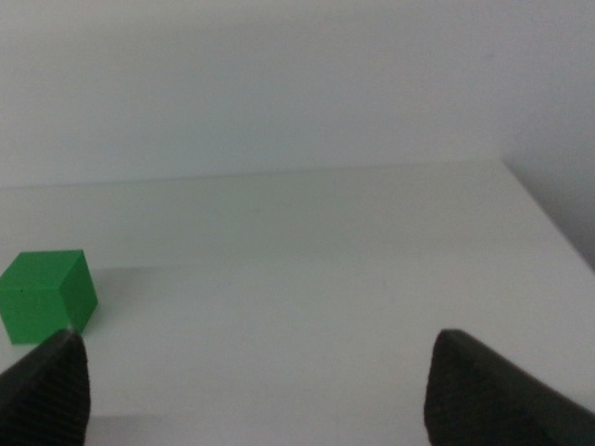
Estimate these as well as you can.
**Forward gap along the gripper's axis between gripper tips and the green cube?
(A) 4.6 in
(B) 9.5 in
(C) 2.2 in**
(B) 9.5 in

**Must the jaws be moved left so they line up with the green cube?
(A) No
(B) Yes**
(B) Yes

